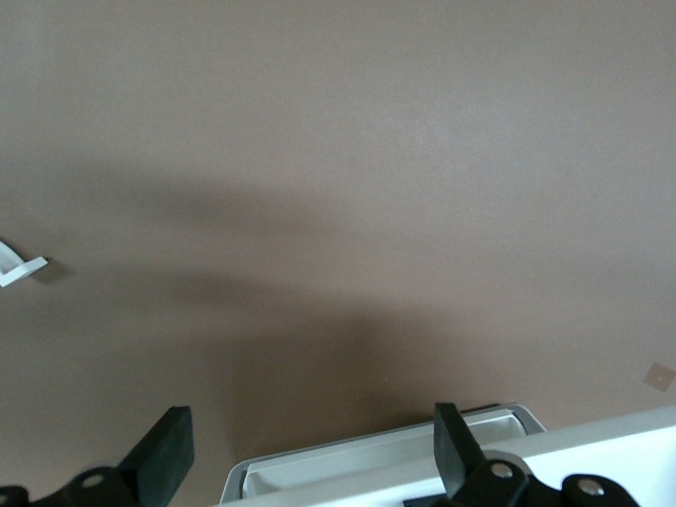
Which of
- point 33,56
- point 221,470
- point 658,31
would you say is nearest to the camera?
point 33,56

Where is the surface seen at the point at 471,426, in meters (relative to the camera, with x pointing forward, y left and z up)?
(0.370, -0.118, -0.153)

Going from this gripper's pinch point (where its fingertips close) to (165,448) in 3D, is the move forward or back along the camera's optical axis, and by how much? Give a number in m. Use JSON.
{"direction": "back", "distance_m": 0.037}

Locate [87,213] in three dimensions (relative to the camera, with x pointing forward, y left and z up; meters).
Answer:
(0.328, 0.205, 0.036)

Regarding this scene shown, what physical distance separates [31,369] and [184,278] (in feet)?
0.523

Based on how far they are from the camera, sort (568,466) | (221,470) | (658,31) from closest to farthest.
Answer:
1. (568,466)
2. (658,31)
3. (221,470)

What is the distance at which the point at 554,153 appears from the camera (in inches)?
13.50

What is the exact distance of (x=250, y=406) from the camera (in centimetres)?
37.6

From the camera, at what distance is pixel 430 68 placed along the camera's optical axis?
12.68 inches

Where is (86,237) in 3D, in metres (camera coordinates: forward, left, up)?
(0.332, 0.209, 0.017)

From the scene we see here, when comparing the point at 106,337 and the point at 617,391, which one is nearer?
the point at 106,337

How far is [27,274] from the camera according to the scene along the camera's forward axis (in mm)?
329

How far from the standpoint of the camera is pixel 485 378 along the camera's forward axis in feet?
1.262

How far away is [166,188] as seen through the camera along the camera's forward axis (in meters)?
0.329

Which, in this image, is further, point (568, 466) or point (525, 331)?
point (525, 331)

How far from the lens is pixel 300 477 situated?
1.224 ft

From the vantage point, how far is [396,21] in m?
0.313

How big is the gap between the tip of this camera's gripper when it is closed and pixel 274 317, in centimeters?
20.0

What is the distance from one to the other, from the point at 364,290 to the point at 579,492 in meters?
0.268

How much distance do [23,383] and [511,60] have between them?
0.495m

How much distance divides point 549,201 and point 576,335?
13.1 cm

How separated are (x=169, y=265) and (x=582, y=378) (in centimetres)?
39.5

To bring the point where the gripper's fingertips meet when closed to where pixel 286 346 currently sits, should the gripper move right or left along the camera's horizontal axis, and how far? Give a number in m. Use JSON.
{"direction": "left", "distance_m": 0.038}

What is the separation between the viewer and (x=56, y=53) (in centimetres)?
30.2

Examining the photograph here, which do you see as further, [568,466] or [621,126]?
[621,126]

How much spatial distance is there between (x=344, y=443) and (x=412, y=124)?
29.1cm

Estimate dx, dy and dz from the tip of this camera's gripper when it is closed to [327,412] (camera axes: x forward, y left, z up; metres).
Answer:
(0.218, 0.002, -0.082)
